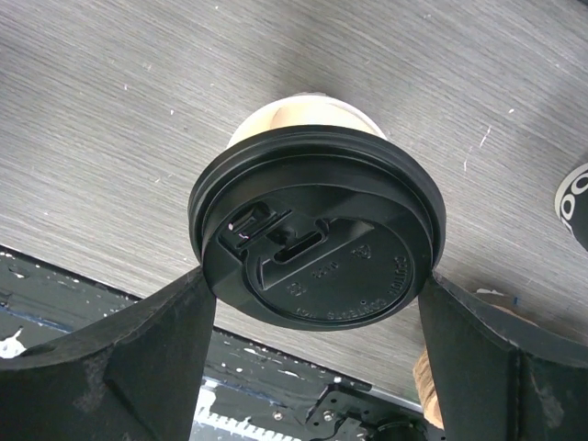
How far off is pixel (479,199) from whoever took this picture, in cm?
31.5 centimetres
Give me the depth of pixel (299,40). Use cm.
27.1 centimetres
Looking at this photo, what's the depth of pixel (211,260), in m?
0.121 metres
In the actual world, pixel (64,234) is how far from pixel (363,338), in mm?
282 millimetres
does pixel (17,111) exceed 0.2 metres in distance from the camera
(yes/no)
yes
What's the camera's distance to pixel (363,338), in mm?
384 millimetres
